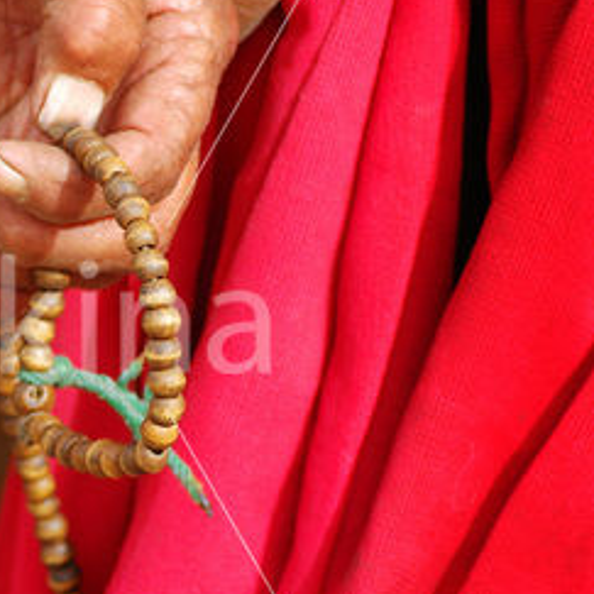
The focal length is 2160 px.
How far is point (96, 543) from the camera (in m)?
0.665
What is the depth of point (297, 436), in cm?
60.7
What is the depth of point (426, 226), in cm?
59.7
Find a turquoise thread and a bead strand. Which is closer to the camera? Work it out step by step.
Turquoise thread: at (121, 409), depth ≈ 54.5 cm
Bead strand: at (52, 546), depth ≈ 64.2 cm
Comparison: 54.5 < 64.2
Closer to the camera: turquoise thread
